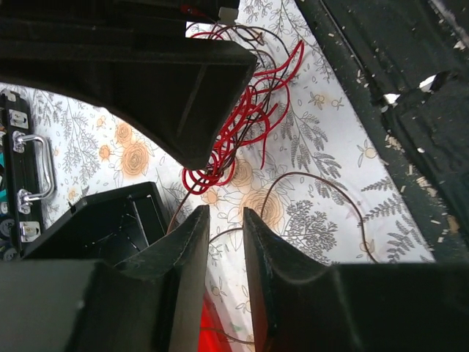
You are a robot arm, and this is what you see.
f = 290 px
The distance between the lens and the black open-topped plastic bin located at column 110, row 225 is 30.9 cm.
The left/right displacement of the black open-topped plastic bin located at column 110, row 225 relative to the tool tip is 12.7 cm left.
